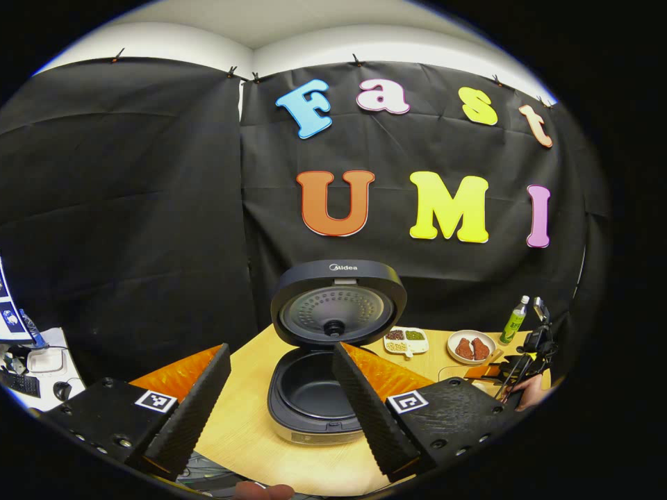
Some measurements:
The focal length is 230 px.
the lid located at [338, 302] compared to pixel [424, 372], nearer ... the lid located at [338, 302]
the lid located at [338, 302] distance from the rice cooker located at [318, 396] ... 9.3 inches
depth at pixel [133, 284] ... 20.8 inches
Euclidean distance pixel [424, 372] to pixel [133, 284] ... 38.6 inches
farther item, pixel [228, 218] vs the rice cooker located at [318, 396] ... pixel [228, 218]
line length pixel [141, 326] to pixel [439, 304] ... 46.1 inches
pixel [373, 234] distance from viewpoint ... 32.9 inches
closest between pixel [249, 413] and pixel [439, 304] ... pixel [249, 413]
